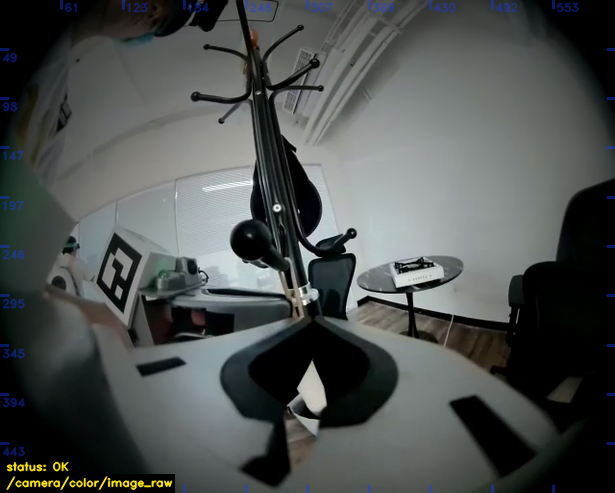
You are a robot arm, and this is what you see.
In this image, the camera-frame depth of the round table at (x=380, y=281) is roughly 936 millimetres.
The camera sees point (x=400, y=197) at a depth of 1390 millimetres.
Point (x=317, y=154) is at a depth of 2147 millimetres.
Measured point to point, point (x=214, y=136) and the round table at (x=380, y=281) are 2757 millimetres apart.
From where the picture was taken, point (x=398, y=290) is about 699 millimetres away.
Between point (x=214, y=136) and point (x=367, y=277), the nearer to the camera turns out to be point (x=367, y=277).
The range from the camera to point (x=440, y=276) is 586 millimetres.
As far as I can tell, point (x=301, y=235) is 209 millimetres from the camera.
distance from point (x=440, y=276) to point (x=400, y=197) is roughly 1091 millimetres
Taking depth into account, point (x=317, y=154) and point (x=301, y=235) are 2425 millimetres apart.
